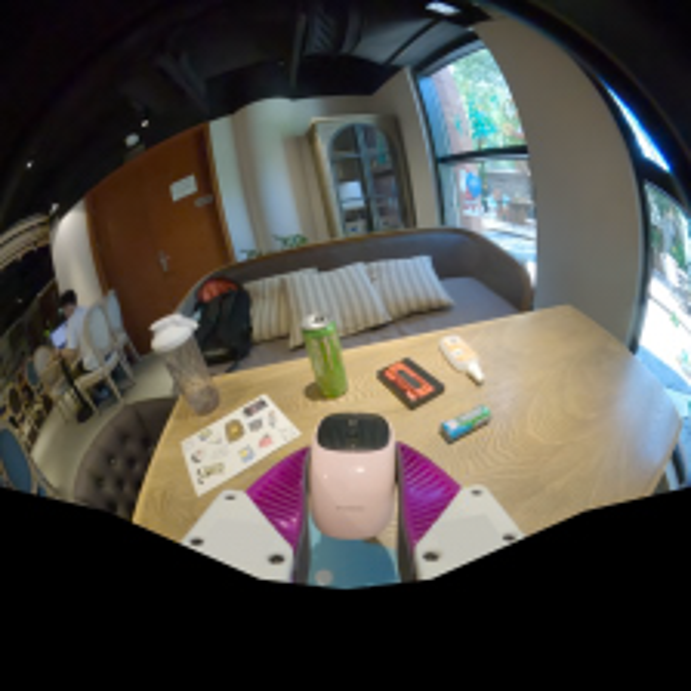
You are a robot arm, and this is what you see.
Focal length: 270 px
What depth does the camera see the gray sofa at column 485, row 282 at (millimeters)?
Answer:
1296
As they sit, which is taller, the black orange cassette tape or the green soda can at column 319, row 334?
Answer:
green soda can
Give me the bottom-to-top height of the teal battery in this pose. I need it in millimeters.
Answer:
23
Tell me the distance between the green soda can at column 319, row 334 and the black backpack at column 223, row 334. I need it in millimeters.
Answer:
928
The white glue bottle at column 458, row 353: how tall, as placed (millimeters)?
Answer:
24
